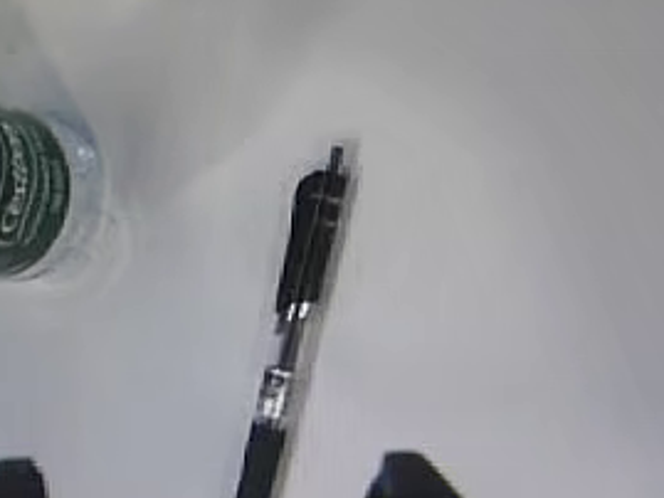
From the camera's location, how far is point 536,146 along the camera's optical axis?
14.80 inches

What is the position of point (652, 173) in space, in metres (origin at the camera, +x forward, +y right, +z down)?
(0.364, 0.092, -0.022)

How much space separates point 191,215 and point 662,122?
0.507ft

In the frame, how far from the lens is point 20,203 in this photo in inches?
14.69

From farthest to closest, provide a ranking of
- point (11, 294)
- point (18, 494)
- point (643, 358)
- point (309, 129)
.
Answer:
1. point (11, 294)
2. point (309, 129)
3. point (643, 358)
4. point (18, 494)

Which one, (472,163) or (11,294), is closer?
(472,163)

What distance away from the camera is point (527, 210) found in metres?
0.38

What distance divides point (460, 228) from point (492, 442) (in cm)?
6.6

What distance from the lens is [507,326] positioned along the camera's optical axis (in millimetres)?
375

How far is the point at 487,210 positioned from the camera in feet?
1.25

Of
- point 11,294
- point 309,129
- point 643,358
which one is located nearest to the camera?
point 643,358

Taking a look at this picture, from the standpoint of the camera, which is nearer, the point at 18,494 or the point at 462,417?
the point at 18,494

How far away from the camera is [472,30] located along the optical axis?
38.6 centimetres

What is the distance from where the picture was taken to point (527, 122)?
378mm

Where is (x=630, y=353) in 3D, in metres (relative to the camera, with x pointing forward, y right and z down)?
(0.362, 0.085, 0.030)

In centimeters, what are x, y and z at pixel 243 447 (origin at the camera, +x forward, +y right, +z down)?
(40.1, -3.0, 6.6)

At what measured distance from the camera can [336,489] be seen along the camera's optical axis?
388mm

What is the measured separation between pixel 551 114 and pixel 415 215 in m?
0.05

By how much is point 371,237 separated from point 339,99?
4.7 centimetres

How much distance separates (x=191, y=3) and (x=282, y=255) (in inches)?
3.80

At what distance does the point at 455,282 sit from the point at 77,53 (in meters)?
0.16

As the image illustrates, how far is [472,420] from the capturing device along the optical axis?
376 millimetres
